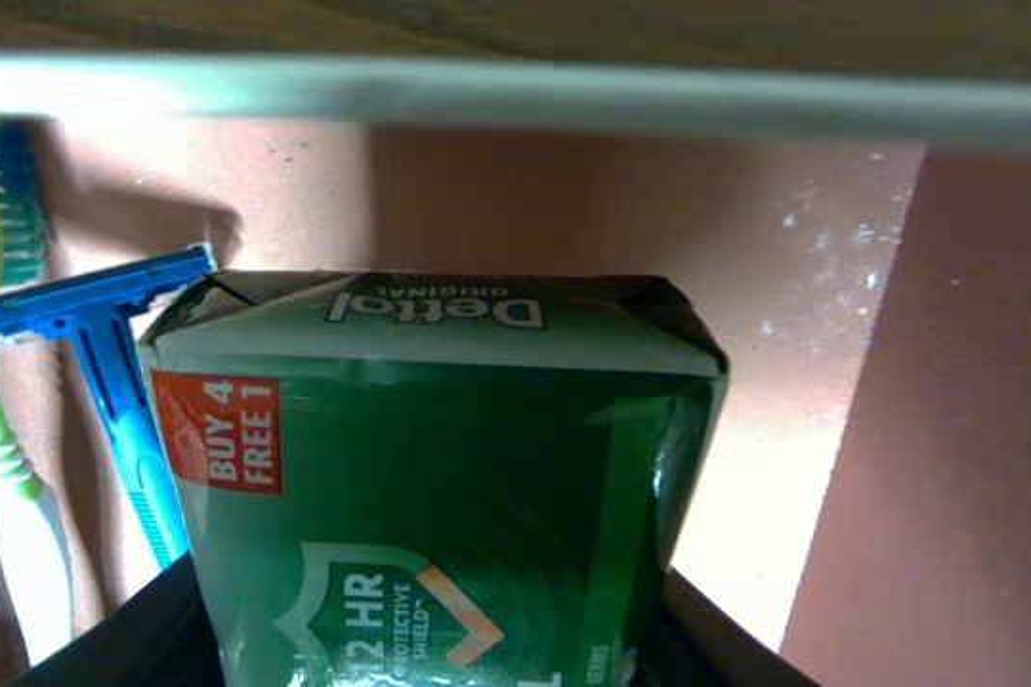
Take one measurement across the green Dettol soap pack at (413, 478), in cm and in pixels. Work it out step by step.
Physical span ≈ 5.0 cm
Endpoints: (174, 478), (695, 478)
Apparent span = 695 - 174 = 521 px
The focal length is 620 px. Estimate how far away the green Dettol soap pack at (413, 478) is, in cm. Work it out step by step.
Depth = focal length · physical span / apparent span = 620 · 5.0 / 521 = 6.0 cm
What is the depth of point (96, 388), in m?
0.100
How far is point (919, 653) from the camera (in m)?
0.099
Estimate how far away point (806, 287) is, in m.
0.111
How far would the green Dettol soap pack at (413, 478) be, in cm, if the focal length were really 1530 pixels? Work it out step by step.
Depth = focal length · physical span / apparent span = 1530 · 5.0 / 521 = 14.7 cm
